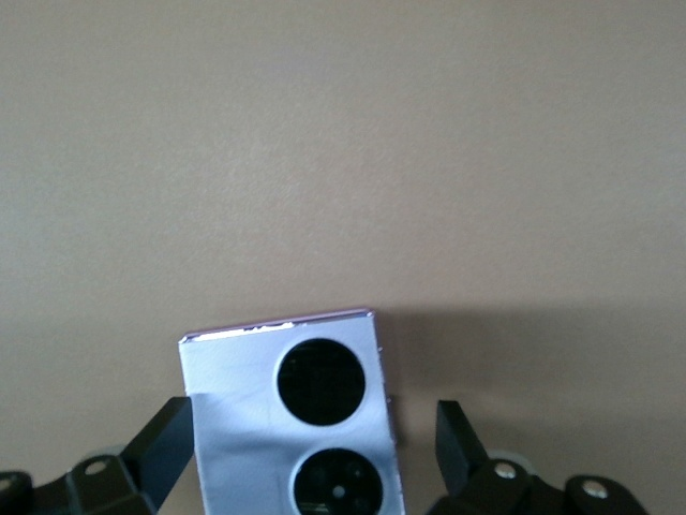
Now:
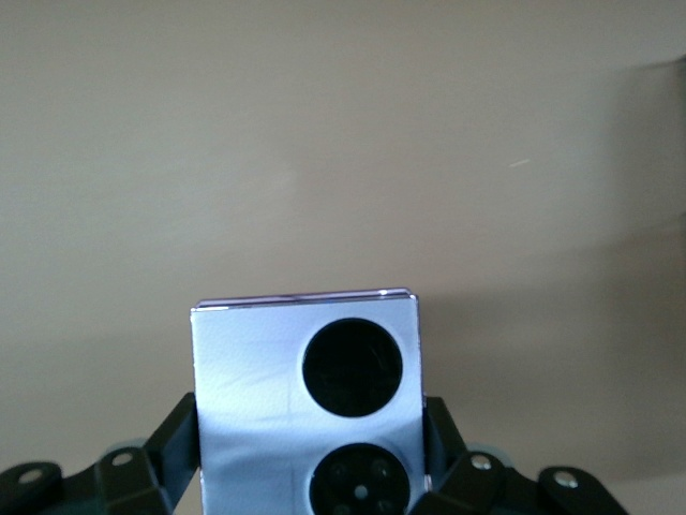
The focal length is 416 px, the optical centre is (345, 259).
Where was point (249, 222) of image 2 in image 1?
[381, 92]
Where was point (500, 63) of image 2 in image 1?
out of view
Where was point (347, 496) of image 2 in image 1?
moved
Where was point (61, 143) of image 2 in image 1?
out of view
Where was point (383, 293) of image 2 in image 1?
moved
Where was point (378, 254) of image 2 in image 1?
[656, 173]
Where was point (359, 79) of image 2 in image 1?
out of view
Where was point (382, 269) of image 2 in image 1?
[661, 207]
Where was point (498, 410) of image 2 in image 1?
out of view
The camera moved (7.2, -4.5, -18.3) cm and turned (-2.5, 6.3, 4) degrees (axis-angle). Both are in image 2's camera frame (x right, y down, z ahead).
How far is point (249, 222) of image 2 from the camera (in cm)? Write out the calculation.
In image 1: (381, 92)
Lens distortion: small
Without the rotation = (381, 92) rotated by (2.5, -6.3, -4) degrees = (323, 70)
Disparity in y = 70 - 222 = -152 px
Pixels from centre = 70 - 259 = -189 px
Depth = (focal length * move down - pixels from centre * move ahead) / disparity = (416 * (-4.5) - (-189) * (-18.3)) / (-152) = (-1872 - 3458.7) / (-152) = -5330.7 / (-152) = 35.1 cm
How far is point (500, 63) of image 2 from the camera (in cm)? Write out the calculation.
In image 1: out of view, so can't triangulate
Estimated depth ~ 35.3 cm
